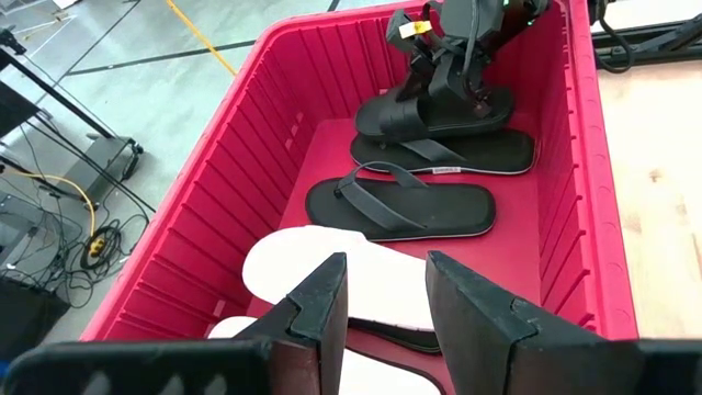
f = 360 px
Quick check: fingertips to the black flip-flop at (400,205), along the approach axis, how far? Roughly is fine. Answer: 408 mm
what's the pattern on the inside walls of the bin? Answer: raised parallel ribs
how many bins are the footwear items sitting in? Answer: one
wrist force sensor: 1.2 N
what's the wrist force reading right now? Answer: 1.2 N
Looking at the image, is the black flip-flop at (400,205) situated on the gripper's left or right? Answer: right
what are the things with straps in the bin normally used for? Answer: wearing on your feet
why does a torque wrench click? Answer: It clicks to tell you the set torque has been reached.
